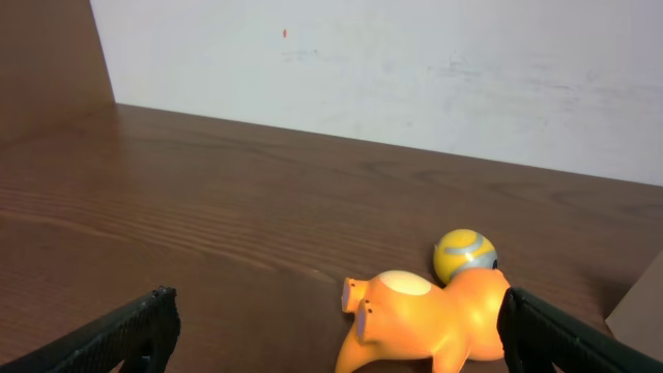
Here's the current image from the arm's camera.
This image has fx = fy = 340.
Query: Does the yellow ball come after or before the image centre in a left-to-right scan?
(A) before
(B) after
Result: B
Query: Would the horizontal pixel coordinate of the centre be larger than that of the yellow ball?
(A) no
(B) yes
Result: A
